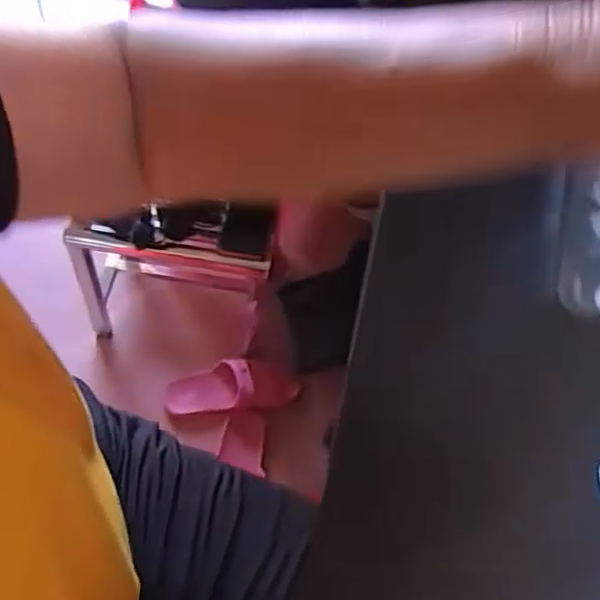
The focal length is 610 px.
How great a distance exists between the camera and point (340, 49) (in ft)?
0.766

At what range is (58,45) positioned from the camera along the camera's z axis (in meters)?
0.253

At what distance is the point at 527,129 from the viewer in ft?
0.694

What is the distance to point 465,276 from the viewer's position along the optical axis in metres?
0.509

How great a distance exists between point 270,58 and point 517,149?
10.4 cm

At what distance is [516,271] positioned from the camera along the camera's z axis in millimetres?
494

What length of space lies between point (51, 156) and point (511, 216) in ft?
1.090

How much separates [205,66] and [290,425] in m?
0.841

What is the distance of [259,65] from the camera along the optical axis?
249 millimetres

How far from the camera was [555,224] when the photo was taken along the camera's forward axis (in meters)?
0.460

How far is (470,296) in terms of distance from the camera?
51.7cm

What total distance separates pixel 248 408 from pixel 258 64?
0.876m

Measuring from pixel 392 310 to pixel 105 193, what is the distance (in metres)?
0.312

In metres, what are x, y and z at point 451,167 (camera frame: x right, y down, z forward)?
(0.057, -0.052, 0.243)

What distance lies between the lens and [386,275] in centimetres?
52.2

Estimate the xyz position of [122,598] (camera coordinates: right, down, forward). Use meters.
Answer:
(-0.091, 0.148, 0.303)

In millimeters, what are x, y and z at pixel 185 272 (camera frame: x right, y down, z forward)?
(-217, -54, 1104)
